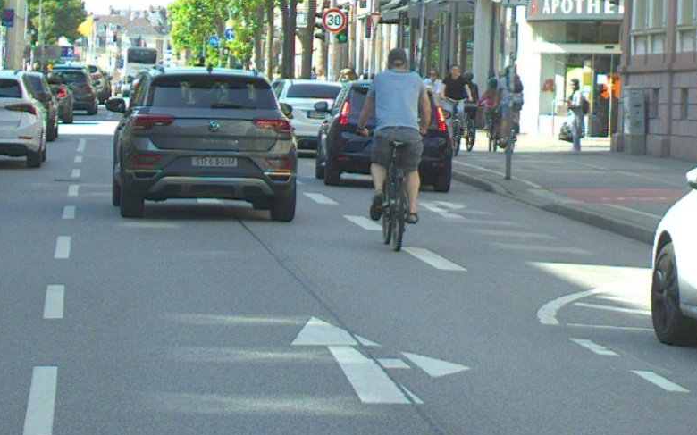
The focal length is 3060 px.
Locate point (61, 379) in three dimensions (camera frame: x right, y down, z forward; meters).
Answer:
(-1.40, 0.78, 14.91)

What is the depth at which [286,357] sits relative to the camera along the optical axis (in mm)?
16102

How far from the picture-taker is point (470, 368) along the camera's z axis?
623 inches

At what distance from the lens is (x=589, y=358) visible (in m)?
16.9

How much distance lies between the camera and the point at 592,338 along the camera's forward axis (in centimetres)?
1841

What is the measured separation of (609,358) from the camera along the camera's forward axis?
17.0m

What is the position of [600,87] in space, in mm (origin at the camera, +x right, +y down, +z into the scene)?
(5599, -2862, 67890)

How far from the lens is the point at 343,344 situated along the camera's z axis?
16958 millimetres

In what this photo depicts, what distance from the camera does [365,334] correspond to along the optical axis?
17549mm

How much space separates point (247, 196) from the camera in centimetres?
3032

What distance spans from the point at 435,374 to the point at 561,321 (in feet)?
14.6

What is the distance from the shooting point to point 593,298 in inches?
857

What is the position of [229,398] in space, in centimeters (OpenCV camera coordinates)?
(-55, 83, 1418)
